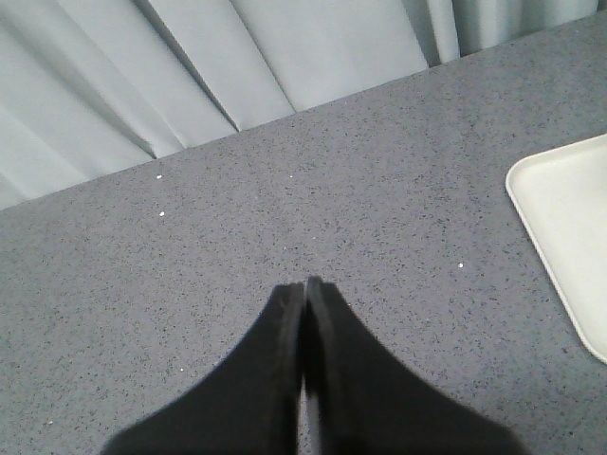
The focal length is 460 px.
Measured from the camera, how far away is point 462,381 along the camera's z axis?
0.378 m

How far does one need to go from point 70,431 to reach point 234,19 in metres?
0.477

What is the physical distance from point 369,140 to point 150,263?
1.028 feet

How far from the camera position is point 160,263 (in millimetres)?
576

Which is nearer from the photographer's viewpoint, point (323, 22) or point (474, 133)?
point (474, 133)

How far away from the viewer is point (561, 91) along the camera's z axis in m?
0.523

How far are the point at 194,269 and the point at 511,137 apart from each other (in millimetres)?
387

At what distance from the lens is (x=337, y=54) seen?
603mm

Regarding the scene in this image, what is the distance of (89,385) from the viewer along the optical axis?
1.647ft

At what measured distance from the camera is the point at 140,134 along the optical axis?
677 millimetres

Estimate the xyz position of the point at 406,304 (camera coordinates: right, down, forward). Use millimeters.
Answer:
(95, 92, 434)

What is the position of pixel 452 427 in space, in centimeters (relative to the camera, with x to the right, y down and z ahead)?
(1.9, 2.9, 6.1)

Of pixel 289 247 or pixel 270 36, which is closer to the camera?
pixel 289 247

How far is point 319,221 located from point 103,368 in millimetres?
284

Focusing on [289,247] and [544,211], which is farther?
[289,247]

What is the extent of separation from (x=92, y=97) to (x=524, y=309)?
57.2 centimetres

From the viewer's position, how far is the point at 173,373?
18.76 inches

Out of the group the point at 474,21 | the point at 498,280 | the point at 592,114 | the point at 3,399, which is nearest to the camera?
the point at 498,280

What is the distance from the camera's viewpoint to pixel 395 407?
6.6 centimetres

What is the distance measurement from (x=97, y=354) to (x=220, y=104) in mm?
346

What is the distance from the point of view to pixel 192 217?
60.6cm

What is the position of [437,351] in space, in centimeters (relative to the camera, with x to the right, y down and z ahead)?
(11.4, 12.4, 39.9)

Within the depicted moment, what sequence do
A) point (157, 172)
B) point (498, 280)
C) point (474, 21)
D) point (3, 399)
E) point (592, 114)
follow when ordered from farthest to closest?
point (157, 172) → point (474, 21) → point (3, 399) → point (592, 114) → point (498, 280)
